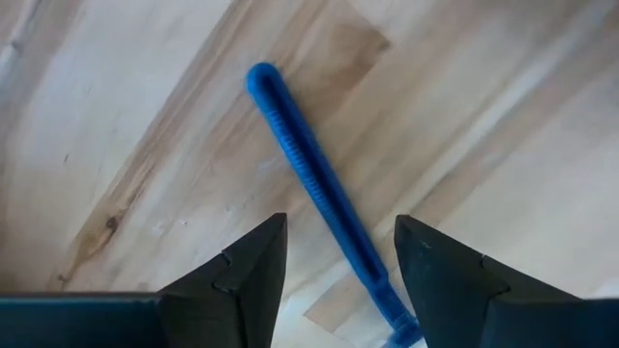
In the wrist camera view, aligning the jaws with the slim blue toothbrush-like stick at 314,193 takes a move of 0.9 centimetres to the left and 1.0 centimetres up.
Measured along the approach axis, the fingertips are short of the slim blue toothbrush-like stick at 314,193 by 0.9 centimetres.
